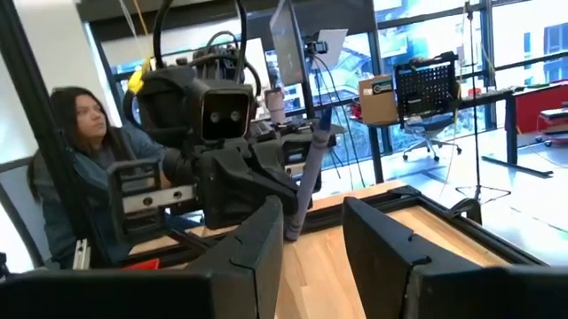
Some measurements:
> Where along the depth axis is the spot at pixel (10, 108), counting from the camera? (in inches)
92.1
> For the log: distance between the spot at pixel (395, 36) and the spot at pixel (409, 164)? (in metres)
1.591
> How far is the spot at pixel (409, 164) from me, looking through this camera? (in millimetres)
3456
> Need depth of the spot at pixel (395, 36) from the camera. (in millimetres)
3546
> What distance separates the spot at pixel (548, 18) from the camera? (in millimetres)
3572
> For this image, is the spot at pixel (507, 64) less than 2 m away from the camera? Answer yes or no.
No.
